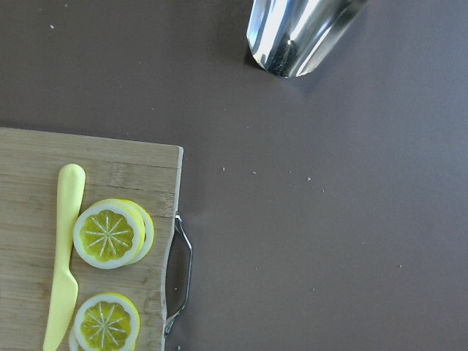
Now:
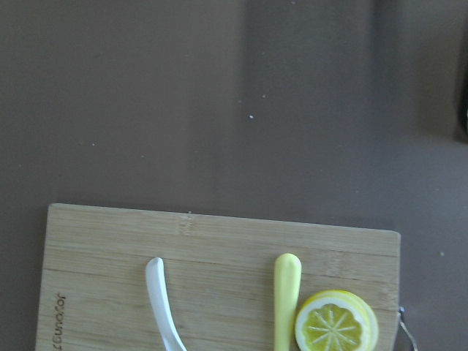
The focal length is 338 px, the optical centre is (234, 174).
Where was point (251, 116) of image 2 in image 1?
[52, 26]
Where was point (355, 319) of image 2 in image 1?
[128, 223]
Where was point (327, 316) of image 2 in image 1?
[104, 221]
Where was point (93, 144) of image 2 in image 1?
out of view
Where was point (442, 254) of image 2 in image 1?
[224, 169]
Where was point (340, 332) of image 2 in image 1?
[114, 236]
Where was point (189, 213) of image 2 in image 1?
out of view
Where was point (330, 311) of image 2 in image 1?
[106, 217]
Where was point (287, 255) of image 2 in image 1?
[70, 165]
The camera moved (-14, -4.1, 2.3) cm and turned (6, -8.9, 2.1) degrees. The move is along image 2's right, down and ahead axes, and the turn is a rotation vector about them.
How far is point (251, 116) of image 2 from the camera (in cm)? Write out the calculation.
Same point in image 1: (52, 26)
Lens distortion: small
With the camera's turn undone = (52, 26) rotated by (-6, 8.9, -2.1) degrees = (116, 80)
Parallax in x = 116 − 251 = -135 px
Pixels from centre = 116 − 234 = -118 px
Depth = (focal length × move right − pixels from centre × move ahead) / parallax = (338 × (-14) − (-118) × 2.3) / (-135) = (-4732 − (-271.4)) / (-135) = -4460.6 / (-135) = 33.0 cm
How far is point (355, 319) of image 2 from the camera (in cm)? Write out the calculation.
Same point in image 1: (128, 223)
Lens distortion: small
With the camera's turn undone = (128, 223) rotated by (-6, 8.9, -2.1) degrees = (184, 260)
Parallax in x = 184 − 355 = -171 px
Pixels from centre = 184 − 234 = -50 px
Depth = (focal length × move right − pixels from centre × move ahead) / parallax = (338 × (-14) − (-50) × 2.3) / (-171) = (-4732 − (-115)) / (-171) = -4617 / (-171) = 27.0 cm
